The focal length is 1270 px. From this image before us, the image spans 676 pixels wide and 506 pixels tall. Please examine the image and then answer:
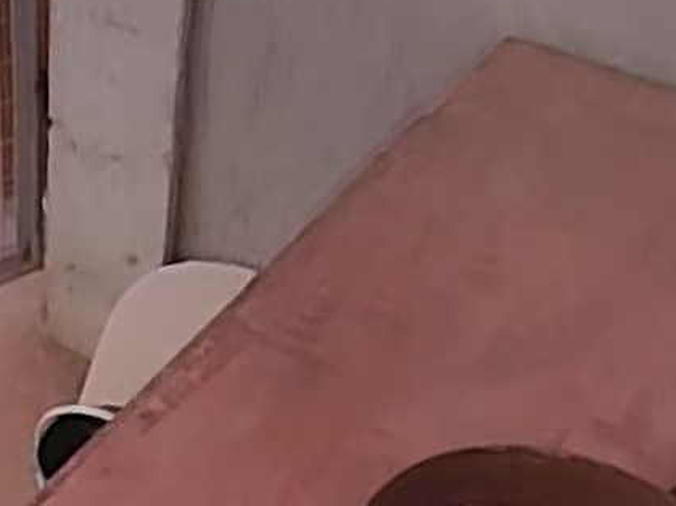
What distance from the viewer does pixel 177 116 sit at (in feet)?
4.881

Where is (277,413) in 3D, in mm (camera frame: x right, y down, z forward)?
(-39, 103, 812)

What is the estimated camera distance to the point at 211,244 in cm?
159.5

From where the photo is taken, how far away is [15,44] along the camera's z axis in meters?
1.619

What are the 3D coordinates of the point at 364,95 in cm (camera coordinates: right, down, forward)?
(2.9, -18.0, 149.6)

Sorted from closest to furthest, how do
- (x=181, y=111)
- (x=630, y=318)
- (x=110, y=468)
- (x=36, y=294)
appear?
(x=110, y=468) → (x=630, y=318) → (x=181, y=111) → (x=36, y=294)

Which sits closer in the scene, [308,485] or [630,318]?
[308,485]

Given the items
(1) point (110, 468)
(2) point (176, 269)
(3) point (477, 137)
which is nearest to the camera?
(1) point (110, 468)

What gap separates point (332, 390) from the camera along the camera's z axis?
83.8 centimetres

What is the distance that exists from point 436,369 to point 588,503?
0.156 m

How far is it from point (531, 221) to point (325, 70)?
527mm

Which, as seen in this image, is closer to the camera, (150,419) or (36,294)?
(150,419)

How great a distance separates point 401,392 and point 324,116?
0.706m

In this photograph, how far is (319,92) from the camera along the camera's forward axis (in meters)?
1.487

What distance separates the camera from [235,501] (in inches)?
29.15

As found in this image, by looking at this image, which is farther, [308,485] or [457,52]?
[457,52]

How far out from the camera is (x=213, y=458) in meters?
0.767

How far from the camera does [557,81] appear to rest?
3.873 feet

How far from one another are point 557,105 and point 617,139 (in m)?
0.063

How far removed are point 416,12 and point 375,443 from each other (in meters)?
0.768

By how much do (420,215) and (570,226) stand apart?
116 millimetres

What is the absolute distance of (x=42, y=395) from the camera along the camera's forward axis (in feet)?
6.154

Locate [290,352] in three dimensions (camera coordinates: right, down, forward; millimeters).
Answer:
(-32, 68, 866)
